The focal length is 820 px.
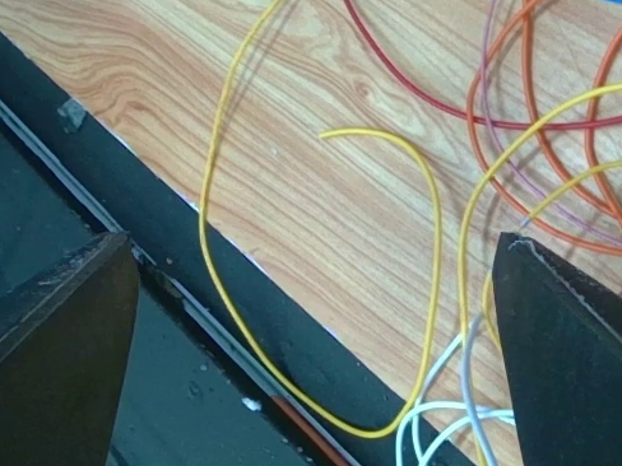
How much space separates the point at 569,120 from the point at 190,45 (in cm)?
15.5

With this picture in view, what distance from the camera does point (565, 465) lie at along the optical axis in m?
0.108

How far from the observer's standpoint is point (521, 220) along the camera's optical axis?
238 millimetres

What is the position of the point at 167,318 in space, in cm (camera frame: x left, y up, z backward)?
(5.5, -3.3, -32.3)

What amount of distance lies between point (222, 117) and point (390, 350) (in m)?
0.109

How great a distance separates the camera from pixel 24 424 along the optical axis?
0.097m

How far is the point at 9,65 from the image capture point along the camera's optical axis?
16.51 inches

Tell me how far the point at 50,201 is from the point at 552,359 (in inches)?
11.76

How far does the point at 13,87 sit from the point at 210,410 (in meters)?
0.213

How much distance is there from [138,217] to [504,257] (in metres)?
0.239

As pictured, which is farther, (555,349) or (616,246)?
(616,246)

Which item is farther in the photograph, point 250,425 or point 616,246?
point 250,425

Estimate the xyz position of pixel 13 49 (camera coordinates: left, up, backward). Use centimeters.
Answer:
(15.3, 9.5, -41.6)

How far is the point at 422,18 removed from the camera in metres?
0.257

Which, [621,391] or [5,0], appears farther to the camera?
[5,0]

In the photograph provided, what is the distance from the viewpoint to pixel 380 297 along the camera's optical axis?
26.6 centimetres

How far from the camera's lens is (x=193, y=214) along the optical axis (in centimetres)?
32.6

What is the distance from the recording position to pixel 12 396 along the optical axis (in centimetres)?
9.2

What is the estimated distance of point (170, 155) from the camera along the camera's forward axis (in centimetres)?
32.5

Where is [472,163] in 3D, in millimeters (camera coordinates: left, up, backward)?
(-49, 21, -248)

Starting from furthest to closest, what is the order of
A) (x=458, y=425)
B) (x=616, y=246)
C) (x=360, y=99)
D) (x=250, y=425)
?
(x=250, y=425) → (x=360, y=99) → (x=458, y=425) → (x=616, y=246)

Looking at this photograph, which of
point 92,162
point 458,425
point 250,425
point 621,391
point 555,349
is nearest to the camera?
point 621,391

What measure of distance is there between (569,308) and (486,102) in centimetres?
14.6
